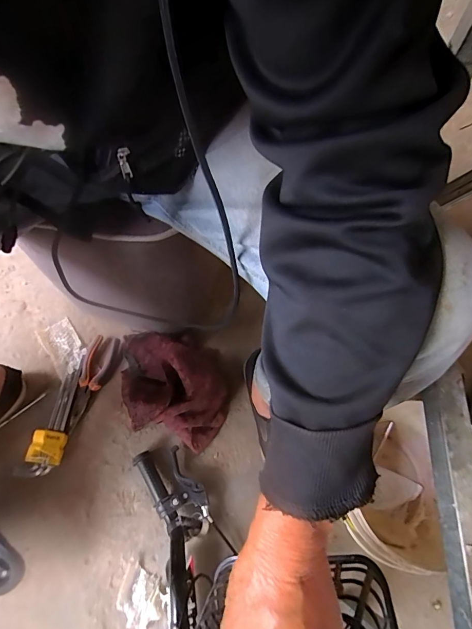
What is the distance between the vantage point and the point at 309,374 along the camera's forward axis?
0.21m

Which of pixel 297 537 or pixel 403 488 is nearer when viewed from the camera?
pixel 297 537

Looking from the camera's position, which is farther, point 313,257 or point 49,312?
point 49,312

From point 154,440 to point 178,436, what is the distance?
4.2 cm

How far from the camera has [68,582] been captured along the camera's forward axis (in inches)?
21.40

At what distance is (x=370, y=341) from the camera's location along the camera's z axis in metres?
0.20

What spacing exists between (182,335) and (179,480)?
0.27 m

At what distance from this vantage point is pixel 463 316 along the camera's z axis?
23.6 centimetres

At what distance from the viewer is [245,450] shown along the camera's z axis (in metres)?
0.63

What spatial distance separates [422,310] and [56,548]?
0.65 metres

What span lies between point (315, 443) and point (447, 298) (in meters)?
0.13

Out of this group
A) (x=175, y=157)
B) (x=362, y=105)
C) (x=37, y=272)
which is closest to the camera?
(x=362, y=105)

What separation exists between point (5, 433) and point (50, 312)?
241mm

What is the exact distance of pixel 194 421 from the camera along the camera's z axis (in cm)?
61.4

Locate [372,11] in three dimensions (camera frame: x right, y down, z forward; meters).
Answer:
(0.049, -0.109, 0.133)

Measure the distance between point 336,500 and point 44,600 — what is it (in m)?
0.57

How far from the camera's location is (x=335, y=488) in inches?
8.39

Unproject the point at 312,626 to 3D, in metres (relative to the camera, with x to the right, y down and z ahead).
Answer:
(0.043, 0.178, 0.198)

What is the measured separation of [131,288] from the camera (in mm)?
539

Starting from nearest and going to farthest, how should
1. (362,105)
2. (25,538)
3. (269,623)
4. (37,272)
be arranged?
(362,105) < (269,623) < (25,538) < (37,272)

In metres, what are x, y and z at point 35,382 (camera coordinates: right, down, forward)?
(-0.373, 0.129, 0.675)

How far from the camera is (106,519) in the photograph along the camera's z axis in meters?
0.59
